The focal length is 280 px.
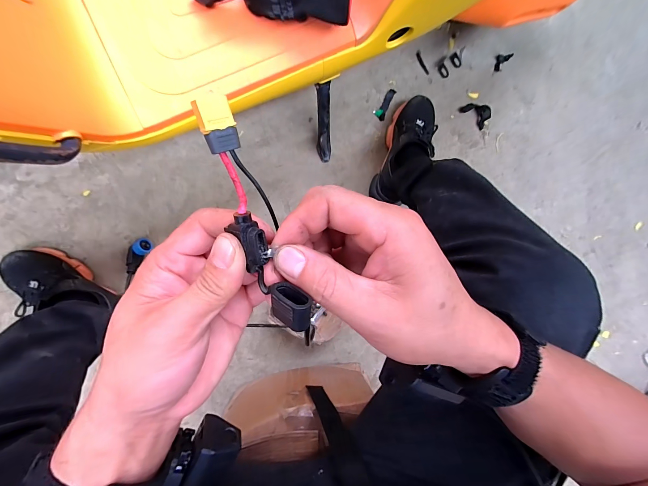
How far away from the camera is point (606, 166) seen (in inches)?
30.70

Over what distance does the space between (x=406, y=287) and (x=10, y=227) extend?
80.5cm

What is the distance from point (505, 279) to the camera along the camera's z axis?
273 mm

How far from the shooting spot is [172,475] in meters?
0.178

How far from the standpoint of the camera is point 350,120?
682 mm

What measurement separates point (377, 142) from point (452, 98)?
24.1 cm

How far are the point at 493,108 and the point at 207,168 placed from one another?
0.730 m

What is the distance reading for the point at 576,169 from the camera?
0.761 meters

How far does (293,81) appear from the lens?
434 millimetres

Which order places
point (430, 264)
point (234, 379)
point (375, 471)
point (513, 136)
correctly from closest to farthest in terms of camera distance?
1. point (430, 264)
2. point (375, 471)
3. point (234, 379)
4. point (513, 136)

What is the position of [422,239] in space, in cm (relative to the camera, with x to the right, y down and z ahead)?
(4.7, -0.2, 13.4)

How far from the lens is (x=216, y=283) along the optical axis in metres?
0.145

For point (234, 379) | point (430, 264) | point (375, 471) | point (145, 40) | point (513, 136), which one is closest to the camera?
point (430, 264)

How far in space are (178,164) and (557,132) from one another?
38.19 inches

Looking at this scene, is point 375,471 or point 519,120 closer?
point 375,471

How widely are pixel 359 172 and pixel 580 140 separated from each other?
0.631m

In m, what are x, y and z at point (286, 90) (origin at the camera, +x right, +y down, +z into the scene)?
(-0.060, -0.242, 0.441)

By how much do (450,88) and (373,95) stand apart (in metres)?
0.210

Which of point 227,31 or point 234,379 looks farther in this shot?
point 234,379

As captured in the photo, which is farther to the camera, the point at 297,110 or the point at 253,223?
the point at 297,110

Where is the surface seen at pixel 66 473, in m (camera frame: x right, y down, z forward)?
(-0.130, 0.117, 0.141)

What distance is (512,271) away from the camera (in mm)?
273

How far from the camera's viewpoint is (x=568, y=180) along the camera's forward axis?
75.7 centimetres
